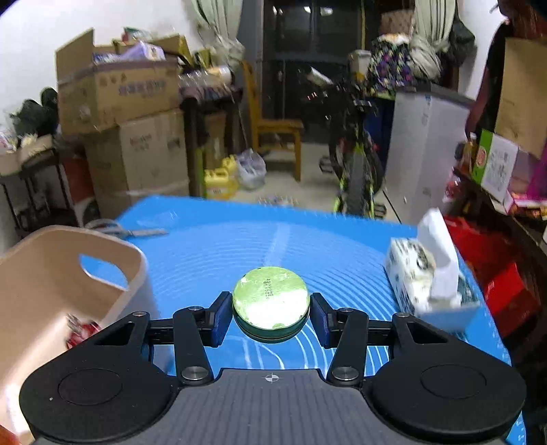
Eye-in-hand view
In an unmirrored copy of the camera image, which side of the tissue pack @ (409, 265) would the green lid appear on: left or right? left
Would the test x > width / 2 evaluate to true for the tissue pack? yes
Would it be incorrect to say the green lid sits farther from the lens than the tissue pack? yes
